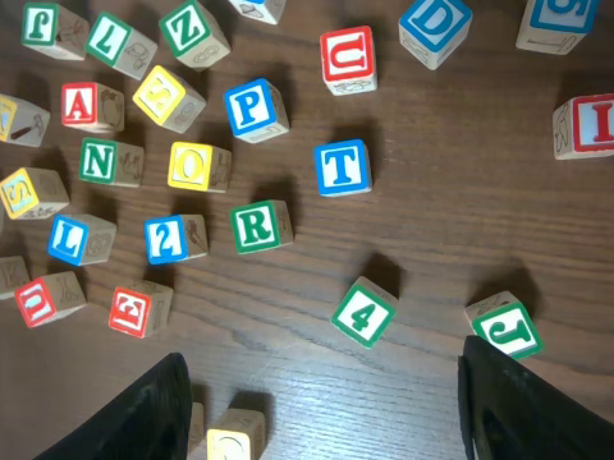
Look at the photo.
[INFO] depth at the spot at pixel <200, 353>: 0.310 m
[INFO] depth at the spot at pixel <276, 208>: 0.264 m
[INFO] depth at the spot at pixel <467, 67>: 0.256 m
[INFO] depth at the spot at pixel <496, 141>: 0.254 m
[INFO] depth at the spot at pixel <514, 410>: 0.070 m
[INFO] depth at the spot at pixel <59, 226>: 0.300 m
